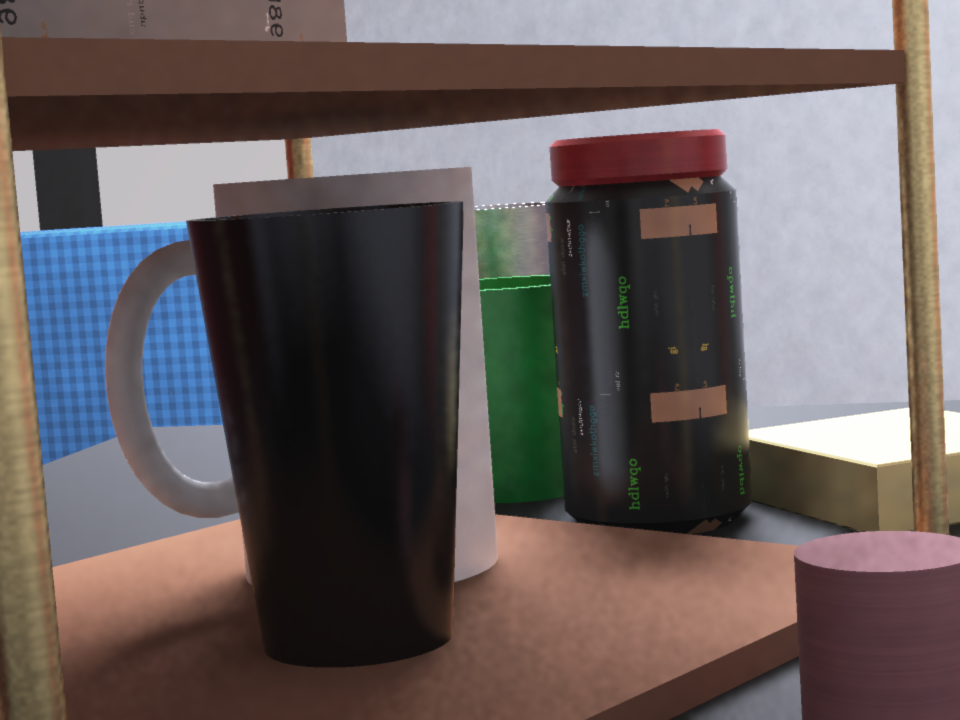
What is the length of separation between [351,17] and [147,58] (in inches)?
223.32

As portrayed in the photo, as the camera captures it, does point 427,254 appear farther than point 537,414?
No

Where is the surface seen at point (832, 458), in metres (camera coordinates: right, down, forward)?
(0.113, 0.032, 0.558)

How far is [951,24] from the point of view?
426.7 cm

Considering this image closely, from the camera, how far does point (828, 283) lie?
4.614 m

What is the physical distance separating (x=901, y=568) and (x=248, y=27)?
0.847 ft

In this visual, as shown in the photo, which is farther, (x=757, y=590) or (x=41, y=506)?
(x=757, y=590)

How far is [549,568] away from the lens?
0.492 meters

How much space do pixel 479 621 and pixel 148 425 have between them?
10.7 cm

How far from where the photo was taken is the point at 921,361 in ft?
1.515

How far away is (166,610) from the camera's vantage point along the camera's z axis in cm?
47.3

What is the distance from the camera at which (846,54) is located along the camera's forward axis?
431 mm

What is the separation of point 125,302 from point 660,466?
181 millimetres

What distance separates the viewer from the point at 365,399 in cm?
39.4

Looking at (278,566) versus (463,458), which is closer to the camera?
(278,566)

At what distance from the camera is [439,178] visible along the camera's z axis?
1.558 ft

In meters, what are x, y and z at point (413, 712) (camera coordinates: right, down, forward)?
(-0.014, 0.075, 0.369)
